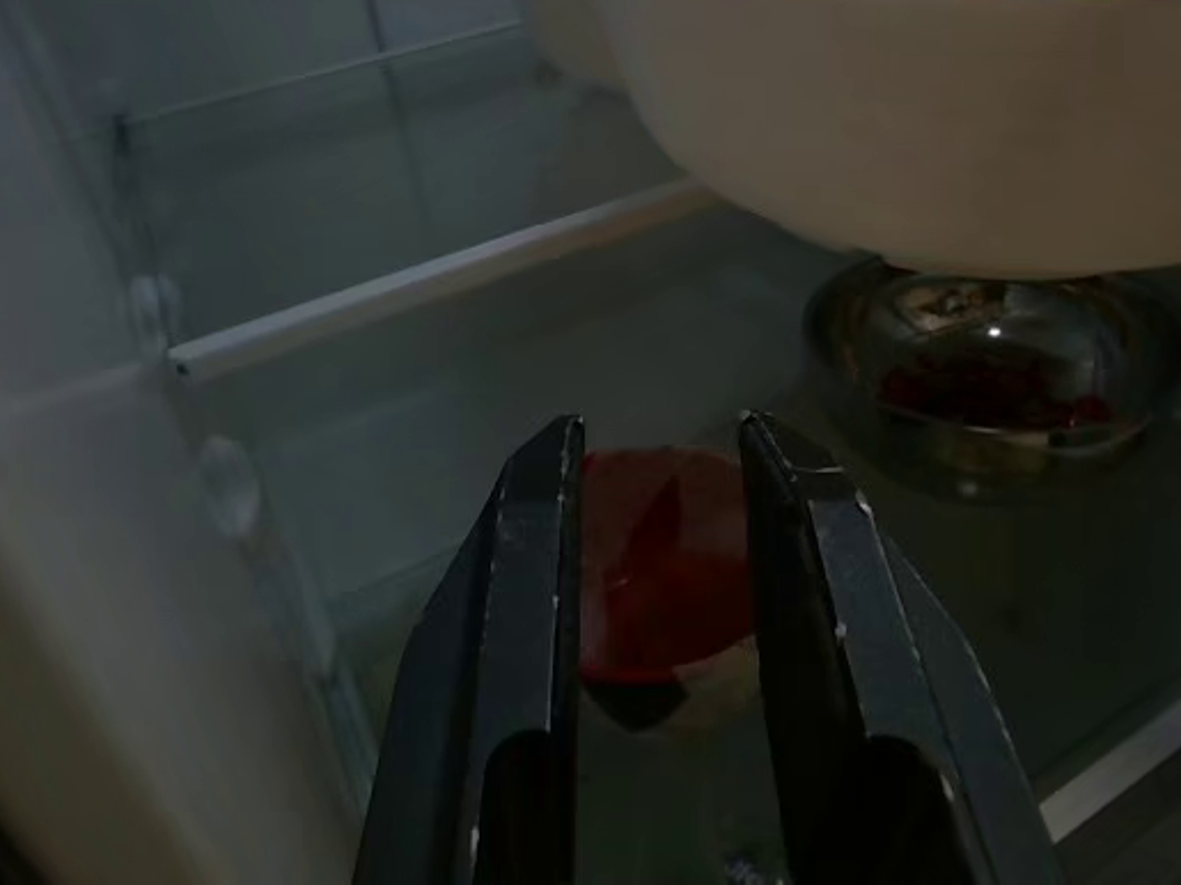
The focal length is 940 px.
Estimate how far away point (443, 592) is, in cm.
7.9
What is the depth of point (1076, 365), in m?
0.467
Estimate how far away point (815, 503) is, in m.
0.083
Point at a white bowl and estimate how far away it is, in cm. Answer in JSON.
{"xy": [913, 111], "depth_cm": 15.0}
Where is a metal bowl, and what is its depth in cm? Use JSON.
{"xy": [980, 390], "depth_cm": 47.4}
